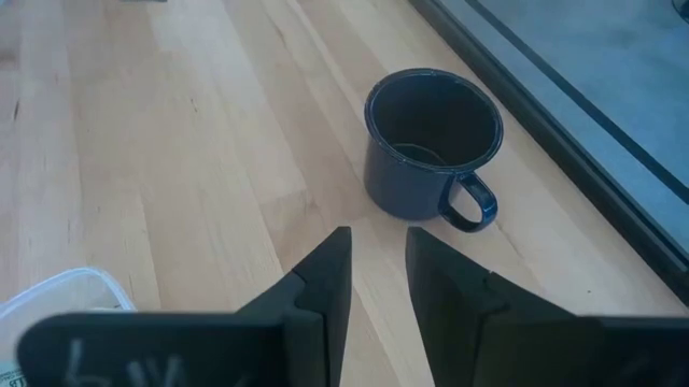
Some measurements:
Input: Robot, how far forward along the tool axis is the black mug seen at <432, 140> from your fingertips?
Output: 230 mm
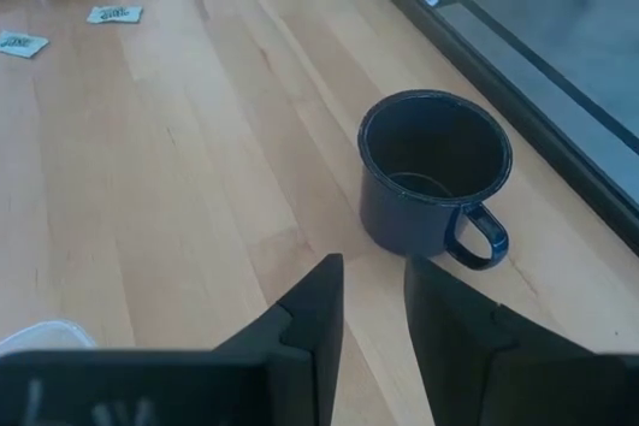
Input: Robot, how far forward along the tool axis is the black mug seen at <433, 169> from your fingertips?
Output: 231 mm
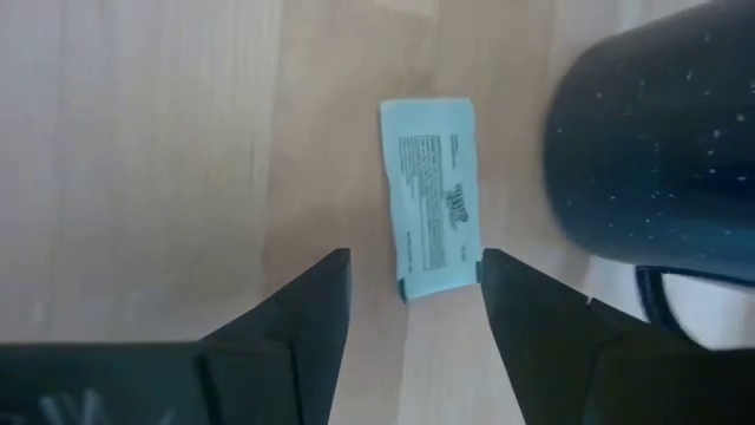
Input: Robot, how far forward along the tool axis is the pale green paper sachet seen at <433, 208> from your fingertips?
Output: 24 mm
